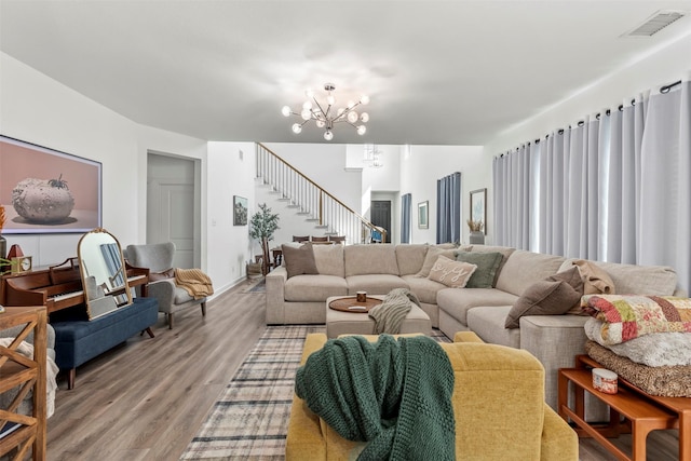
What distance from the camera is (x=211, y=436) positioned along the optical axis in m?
1.95

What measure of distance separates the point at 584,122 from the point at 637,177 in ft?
2.86

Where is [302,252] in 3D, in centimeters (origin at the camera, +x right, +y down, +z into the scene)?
(-56, 29, 464)

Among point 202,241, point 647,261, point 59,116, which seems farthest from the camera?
point 202,241

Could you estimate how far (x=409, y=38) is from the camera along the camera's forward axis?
2396 mm

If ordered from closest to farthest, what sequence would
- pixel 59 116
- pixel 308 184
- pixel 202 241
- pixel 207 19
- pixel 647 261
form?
pixel 207 19
pixel 647 261
pixel 59 116
pixel 202 241
pixel 308 184

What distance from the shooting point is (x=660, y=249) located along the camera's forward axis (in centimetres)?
254

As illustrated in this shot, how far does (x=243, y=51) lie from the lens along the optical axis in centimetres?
258

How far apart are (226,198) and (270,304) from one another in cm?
290

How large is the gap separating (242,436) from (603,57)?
12.0 feet

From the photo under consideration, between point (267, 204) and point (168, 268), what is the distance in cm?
436

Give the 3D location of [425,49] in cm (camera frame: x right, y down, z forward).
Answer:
(59, -132, 255)

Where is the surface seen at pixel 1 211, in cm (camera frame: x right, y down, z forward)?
(-229, -13, 234)

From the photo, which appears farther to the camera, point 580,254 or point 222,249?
point 222,249

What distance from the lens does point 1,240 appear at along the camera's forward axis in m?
2.40

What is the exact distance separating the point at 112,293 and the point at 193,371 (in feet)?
3.57

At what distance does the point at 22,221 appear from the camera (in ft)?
9.32

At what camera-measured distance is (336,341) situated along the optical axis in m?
0.99

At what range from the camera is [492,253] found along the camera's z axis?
4016mm

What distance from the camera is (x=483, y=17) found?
7.07 feet

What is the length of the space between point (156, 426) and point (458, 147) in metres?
6.24

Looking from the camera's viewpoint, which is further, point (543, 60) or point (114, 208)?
point (114, 208)

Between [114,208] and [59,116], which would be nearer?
[59,116]
